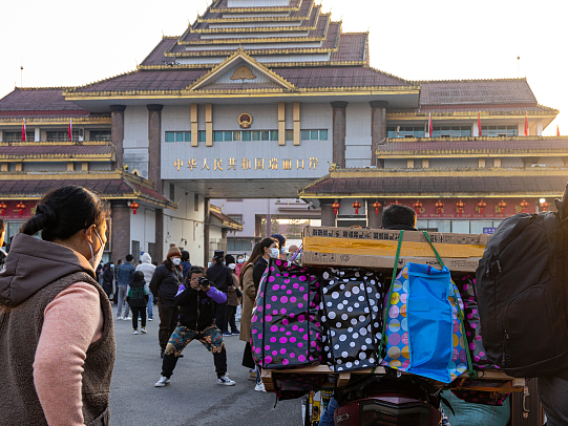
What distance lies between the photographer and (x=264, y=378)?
3.34 metres

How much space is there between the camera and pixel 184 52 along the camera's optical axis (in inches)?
1511

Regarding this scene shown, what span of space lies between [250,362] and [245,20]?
123 ft

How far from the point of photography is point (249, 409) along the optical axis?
731 cm

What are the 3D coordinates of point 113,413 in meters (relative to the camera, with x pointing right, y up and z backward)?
(-1.81, -2.16, -7.12)

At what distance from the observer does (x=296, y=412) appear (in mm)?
7160

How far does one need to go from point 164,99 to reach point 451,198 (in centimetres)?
1549

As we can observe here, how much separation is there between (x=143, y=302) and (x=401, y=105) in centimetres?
2196

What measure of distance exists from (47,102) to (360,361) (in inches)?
1570

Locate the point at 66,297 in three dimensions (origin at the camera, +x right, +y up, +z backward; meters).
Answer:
(-0.72, -0.28, -2.24)

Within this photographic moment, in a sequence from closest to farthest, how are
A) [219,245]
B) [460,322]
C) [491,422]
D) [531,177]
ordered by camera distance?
[460,322]
[491,422]
[531,177]
[219,245]

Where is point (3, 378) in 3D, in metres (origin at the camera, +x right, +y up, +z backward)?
(-0.95, -0.57, -2.30)

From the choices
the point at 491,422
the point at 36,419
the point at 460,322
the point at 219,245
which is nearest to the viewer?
the point at 36,419

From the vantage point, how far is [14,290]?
2292mm

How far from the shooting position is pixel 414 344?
304 centimetres

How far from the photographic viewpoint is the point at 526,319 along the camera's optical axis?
219 centimetres

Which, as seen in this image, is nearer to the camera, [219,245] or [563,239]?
[563,239]

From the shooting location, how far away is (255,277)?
30.6 ft

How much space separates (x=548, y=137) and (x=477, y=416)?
2753cm

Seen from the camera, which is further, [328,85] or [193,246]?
[193,246]

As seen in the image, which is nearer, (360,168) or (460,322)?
(460,322)

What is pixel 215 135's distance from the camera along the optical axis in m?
34.6

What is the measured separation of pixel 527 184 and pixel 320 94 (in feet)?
36.2
